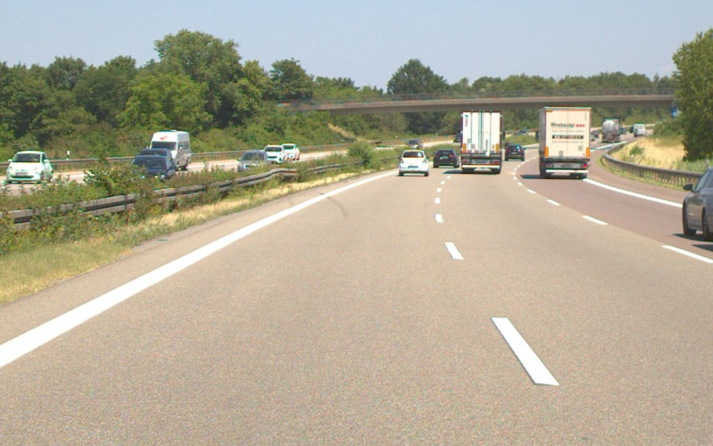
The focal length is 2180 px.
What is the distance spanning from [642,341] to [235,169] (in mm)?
48584

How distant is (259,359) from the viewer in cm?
1632

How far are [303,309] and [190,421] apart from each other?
28.9ft

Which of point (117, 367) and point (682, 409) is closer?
point (682, 409)

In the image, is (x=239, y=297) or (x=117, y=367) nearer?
(x=117, y=367)

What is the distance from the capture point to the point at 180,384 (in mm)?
14468

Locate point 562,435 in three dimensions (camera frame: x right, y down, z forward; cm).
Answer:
(113, 116, 1199)

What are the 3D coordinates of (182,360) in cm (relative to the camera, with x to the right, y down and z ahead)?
(-129, 101, 1624)

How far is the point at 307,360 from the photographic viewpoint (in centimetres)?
1612

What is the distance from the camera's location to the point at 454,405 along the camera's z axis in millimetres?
13398

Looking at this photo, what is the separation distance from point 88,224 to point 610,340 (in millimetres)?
18573

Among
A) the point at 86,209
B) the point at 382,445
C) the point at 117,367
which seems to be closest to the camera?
the point at 382,445

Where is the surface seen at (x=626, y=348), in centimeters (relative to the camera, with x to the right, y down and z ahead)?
(215, 100, 1742)

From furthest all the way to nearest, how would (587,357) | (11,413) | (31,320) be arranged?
(31,320)
(587,357)
(11,413)

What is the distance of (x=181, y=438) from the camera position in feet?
38.4

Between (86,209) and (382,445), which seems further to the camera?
(86,209)

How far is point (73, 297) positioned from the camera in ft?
75.6

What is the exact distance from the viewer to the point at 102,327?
19070 mm

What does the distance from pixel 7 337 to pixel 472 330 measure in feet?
13.4

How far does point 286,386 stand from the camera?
47.2ft

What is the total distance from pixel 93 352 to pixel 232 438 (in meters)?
5.23

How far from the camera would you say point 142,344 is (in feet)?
57.1

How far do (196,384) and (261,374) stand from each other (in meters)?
0.71
